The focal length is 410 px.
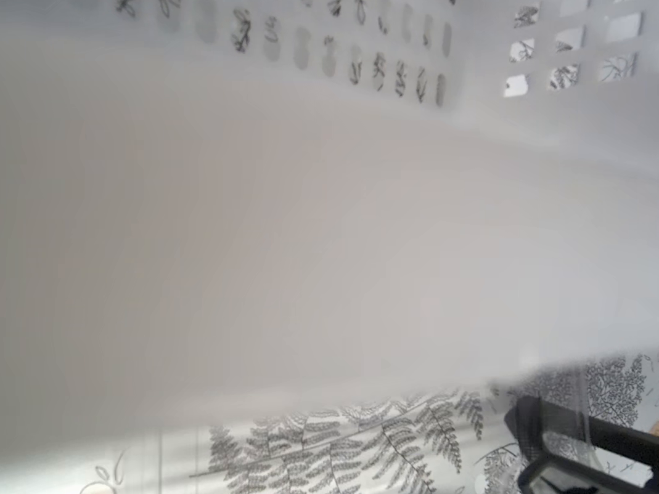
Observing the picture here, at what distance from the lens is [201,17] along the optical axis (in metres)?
0.11

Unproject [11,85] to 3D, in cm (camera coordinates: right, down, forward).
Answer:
(-7.4, -3.5, 9.3)

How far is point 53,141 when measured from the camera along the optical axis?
0.10 m

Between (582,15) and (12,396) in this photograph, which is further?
(582,15)

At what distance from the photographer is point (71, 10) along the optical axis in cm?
9.6

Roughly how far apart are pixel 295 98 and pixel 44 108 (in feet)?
0.22

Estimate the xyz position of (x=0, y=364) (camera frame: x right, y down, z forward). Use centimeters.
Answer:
(-8.2, 2.7, 9.3)

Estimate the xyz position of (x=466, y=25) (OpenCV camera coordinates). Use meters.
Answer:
(0.048, -0.073, 0.164)

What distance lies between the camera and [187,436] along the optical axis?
12.1 centimetres

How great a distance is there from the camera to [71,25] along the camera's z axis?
9.6 centimetres

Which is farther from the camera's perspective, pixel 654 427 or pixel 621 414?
pixel 654 427

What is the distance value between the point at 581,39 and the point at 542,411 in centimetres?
16.3

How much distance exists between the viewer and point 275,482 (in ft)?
0.46

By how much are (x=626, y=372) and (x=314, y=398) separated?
228 mm

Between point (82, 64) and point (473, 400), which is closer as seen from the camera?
point (82, 64)

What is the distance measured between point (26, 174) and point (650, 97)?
169 millimetres

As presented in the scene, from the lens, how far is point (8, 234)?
0.09 m

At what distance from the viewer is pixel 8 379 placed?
0.309ft

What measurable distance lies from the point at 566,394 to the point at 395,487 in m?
0.12

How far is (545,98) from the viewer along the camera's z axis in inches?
5.94

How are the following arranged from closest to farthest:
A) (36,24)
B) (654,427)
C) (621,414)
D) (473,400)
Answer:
(36,24) → (473,400) → (621,414) → (654,427)

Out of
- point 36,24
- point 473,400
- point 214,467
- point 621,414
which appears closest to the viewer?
point 36,24

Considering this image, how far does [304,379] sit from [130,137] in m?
0.09
